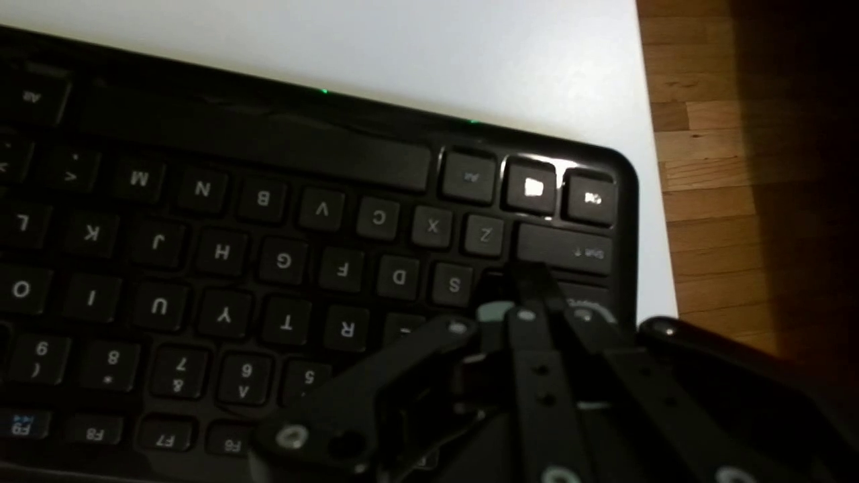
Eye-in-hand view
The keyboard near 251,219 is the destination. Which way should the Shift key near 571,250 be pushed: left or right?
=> left
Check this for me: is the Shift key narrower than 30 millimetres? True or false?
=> true
